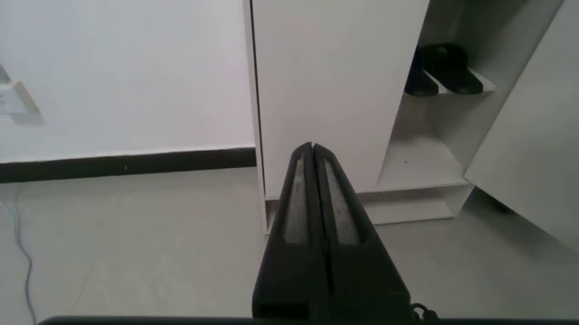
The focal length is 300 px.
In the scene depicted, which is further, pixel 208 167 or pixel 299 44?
pixel 208 167

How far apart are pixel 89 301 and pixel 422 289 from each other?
0.653 metres

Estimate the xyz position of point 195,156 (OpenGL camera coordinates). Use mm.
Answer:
(-241, 23, -780)

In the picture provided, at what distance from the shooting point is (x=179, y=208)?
0.726 metres

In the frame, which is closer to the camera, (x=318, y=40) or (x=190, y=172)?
(x=318, y=40)

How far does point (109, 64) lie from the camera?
61.4cm

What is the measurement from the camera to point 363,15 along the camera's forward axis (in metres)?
0.364

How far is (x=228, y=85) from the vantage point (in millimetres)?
670

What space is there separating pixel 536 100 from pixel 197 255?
2.232 ft

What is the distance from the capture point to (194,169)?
31.65 inches

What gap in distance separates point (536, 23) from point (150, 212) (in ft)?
2.732

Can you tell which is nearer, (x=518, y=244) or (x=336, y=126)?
(x=336, y=126)

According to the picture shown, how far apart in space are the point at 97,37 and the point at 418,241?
0.798 meters

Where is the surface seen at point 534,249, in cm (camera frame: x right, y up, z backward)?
(56.0, -19.2, -66.7)

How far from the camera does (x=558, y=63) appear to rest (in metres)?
0.429

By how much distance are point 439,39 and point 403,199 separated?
0.374 m

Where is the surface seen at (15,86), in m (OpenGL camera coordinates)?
(-0.559, 0.163, -0.609)

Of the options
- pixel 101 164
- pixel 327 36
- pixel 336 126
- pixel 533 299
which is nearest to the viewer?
pixel 327 36

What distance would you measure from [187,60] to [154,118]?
173mm

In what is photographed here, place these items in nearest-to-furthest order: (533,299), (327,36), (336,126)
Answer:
1. (327,36)
2. (336,126)
3. (533,299)

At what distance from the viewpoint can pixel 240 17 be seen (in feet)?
1.900

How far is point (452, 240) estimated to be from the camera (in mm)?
676

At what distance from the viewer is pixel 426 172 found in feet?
2.111
